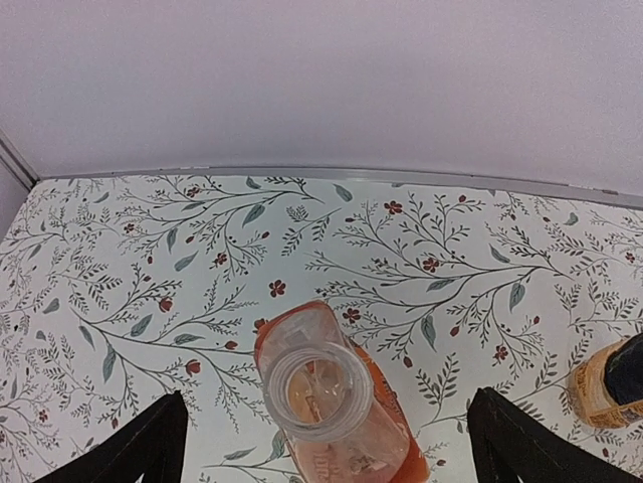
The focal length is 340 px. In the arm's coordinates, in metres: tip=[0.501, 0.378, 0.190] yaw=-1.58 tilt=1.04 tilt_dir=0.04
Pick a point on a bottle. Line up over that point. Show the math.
Bottle: at (332, 399)
Going straight down, the gripper lands at: (334, 421)
Gap right in the picture ≈ 0.000 m
Gap up in the picture ≈ 0.009 m
Picture right, in the arm's axes = (cos(yaw), sin(yaw)) = (cos(-1.58), sin(-1.58)) = (-0.009, -1.000)
Picture up, in the arm's axes = (-sin(yaw), cos(yaw)) = (1.000, -0.009)
Move = gap right × picture right + gap up × picture up = 0.000 × (-0.009, -1.000) + 0.009 × (1.000, -0.009) = (0.009, 0.000) m
Target = tip + move = (0.501, 0.378) + (0.009, 0.000) = (0.510, 0.378) m
Length of the move = √(0.009² + 0.000²) = 0.009 m
Lined up already (within 0.02 m)? 0.009 < 0.02, so yes
